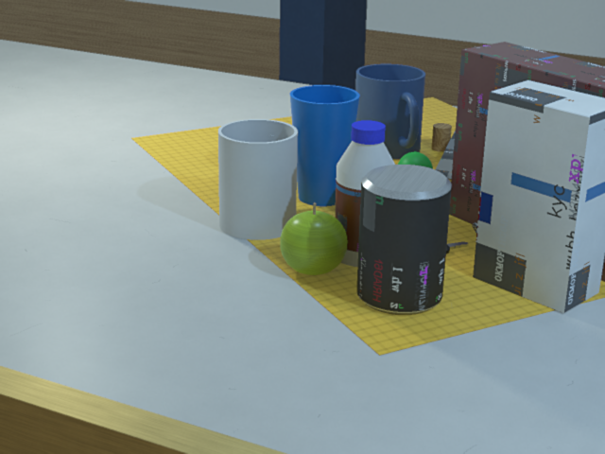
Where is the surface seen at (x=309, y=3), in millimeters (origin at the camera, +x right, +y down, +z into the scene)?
(24, -744, 3441)

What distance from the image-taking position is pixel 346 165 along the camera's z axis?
92.4 centimetres

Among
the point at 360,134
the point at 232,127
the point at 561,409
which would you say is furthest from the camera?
the point at 232,127

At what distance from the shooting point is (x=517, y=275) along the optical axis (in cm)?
89.7

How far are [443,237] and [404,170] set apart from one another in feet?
0.217

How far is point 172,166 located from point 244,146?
0.793 ft

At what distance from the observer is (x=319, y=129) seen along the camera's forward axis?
1.044 meters

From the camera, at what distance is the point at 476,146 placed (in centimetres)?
101.7

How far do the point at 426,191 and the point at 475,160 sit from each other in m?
0.214

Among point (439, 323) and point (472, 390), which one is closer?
point (472, 390)

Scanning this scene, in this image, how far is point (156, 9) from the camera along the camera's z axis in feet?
20.749

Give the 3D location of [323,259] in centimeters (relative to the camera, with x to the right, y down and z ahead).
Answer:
(1.9, 2.9, 90.5)

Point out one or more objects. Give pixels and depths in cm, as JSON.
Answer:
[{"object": "can", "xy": [403, 238], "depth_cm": 83.4}, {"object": "box", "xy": [543, 195], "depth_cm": 85.5}]

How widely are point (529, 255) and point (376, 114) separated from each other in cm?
37.8

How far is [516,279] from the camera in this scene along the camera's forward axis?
0.898m

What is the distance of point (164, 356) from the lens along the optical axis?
798 millimetres

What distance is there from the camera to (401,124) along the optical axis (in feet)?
3.975

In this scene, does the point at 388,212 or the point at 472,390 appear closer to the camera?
the point at 472,390
